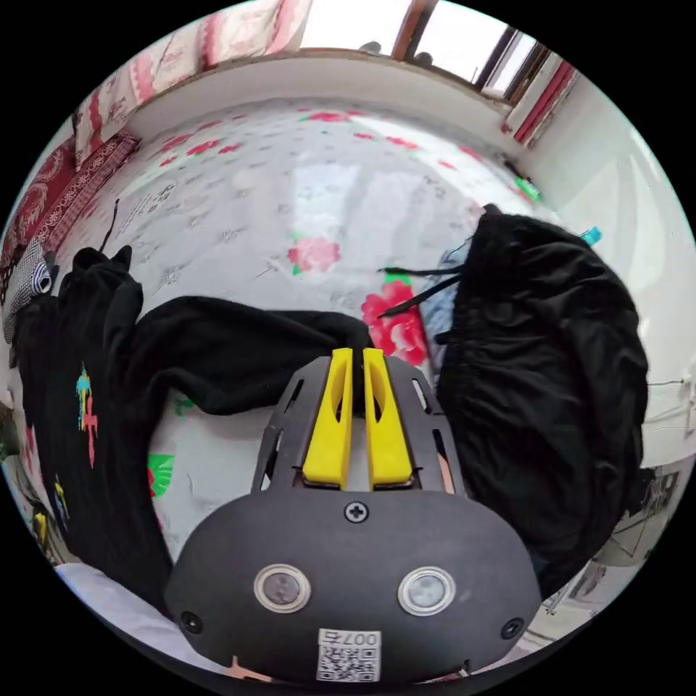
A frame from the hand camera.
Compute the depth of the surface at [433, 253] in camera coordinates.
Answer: About 16.6 in.
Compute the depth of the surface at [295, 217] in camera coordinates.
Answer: About 15.0 in.
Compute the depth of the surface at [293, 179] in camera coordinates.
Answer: About 16.5 in.
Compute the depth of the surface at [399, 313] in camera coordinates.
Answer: About 14.2 in.
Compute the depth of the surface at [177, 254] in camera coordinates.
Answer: About 12.6 in.
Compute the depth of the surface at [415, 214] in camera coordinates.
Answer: About 17.8 in.
